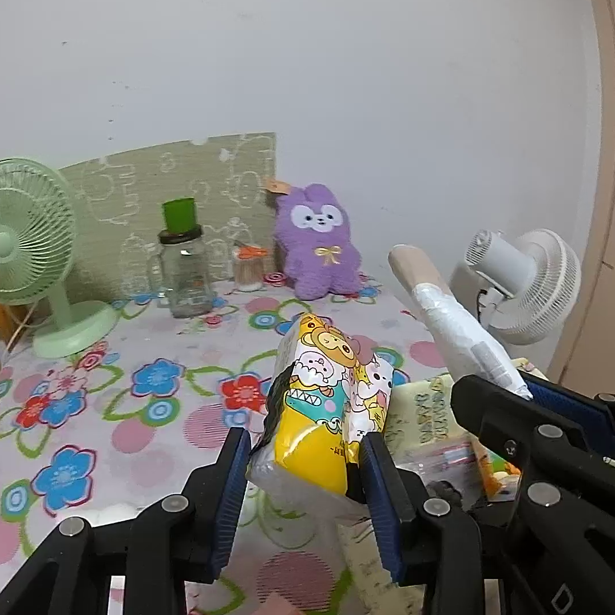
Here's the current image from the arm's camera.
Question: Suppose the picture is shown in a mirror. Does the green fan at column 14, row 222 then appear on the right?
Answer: yes

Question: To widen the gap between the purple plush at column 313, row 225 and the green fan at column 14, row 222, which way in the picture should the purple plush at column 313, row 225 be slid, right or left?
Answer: right

